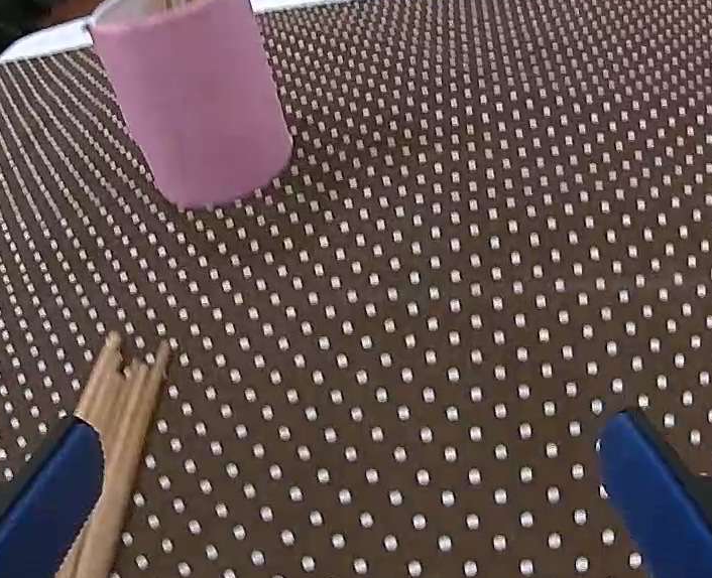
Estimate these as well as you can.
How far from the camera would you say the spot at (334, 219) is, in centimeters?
~29.7 centimeters.
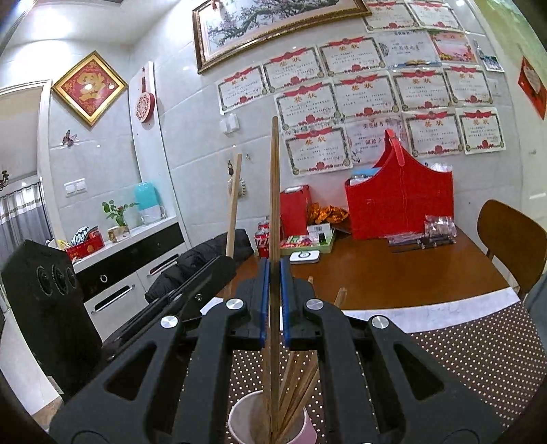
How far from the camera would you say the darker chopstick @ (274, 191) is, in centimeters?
~14.9 centimeters.
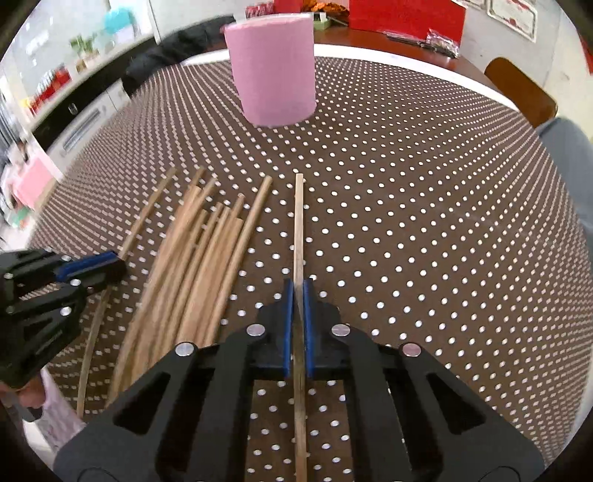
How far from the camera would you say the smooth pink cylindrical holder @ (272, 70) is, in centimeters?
~16.3 centimeters.
